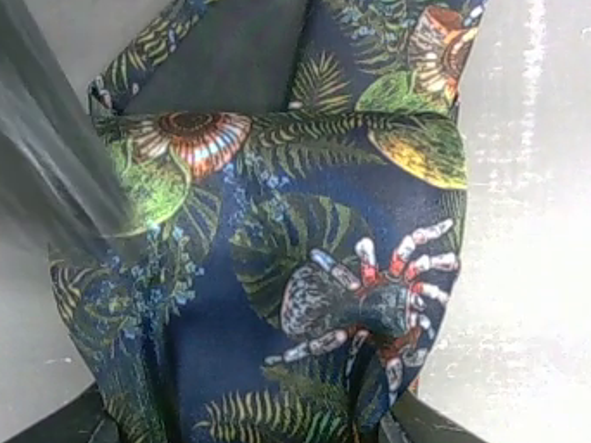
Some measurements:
Tell me the sideways distance I'd have to cover to line up with the dark paisley fabric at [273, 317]. [m]
0.004 to the right

